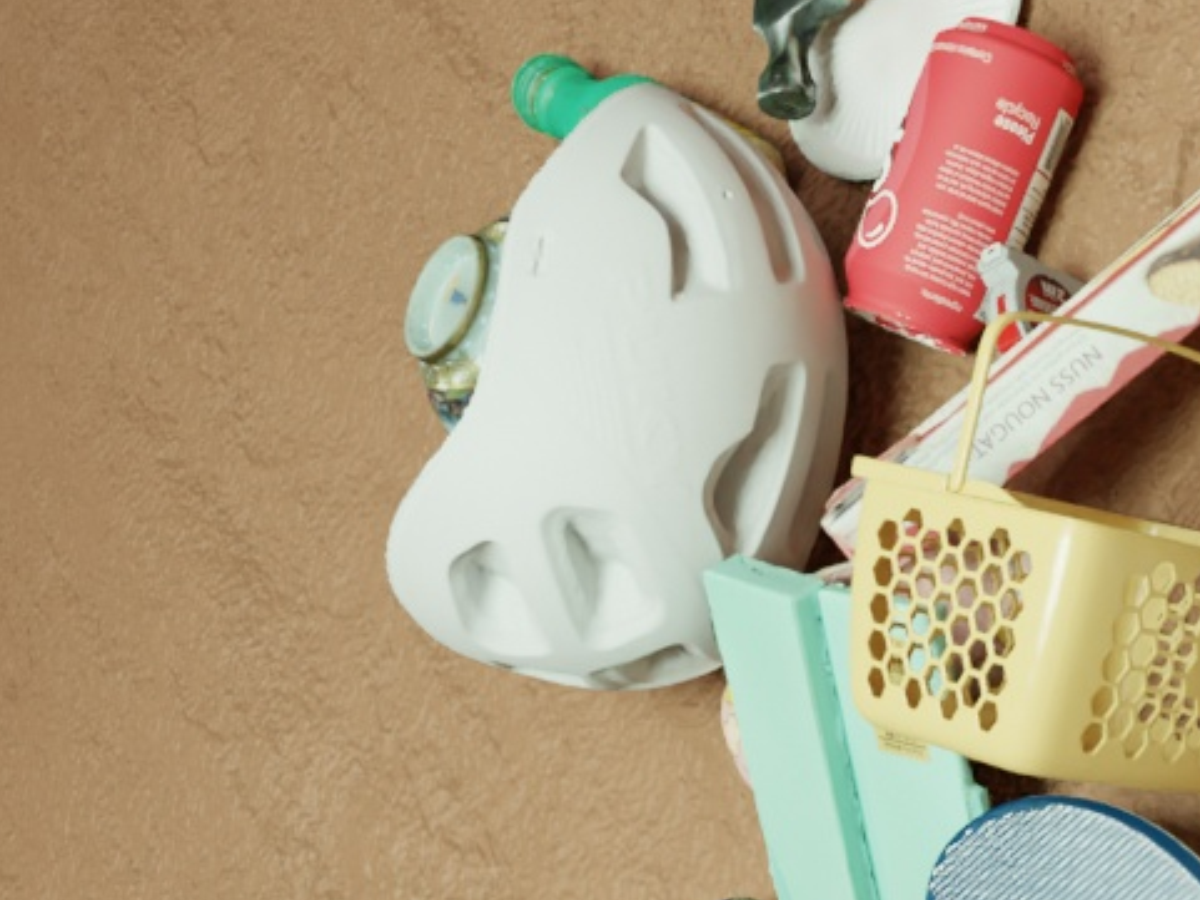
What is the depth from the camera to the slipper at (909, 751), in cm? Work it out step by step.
Edges: (840, 564), (923, 759)
Real size across the line of sight ~ 9.5 cm
Size in the image = sqrt((923 - 840)**2 + (759 - 564)**2) = 212 px
Focal length ~ 2290 px
Depth = focal length * real size / size in the image = 2290 * 9.5 / 212 = 102.6 cm
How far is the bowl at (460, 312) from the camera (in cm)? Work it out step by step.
Edges: (493, 221), (448, 429)
Real size across the line of sight ~ 11.6 cm
Size in the image = sqrt((493 - 448)**2 + (429 - 221)**2) = 213 px
Depth = focal length * real size / size in the image = 2290 * 11.6 / 213 = 124.7 cm
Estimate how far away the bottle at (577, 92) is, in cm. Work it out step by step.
Edges: (511, 87), (785, 159)
Real size across the line of sight ~ 15.4 cm
Size in the image = sqrt((785 - 511)**2 + (159 - 87)**2) = 283 px
Depth = focal length * real size / size in the image = 2290 * 15.4 / 283 = 124.6 cm
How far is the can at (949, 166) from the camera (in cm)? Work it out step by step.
Edges: (1028, 29), (900, 336)
Real size across the line of sight ~ 15.4 cm
Size in the image = sqrt((1028 - 900)**2 + (336 - 29)**2) = 333 px
Depth = focal length * real size / size in the image = 2290 * 15.4 / 333 = 105.9 cm
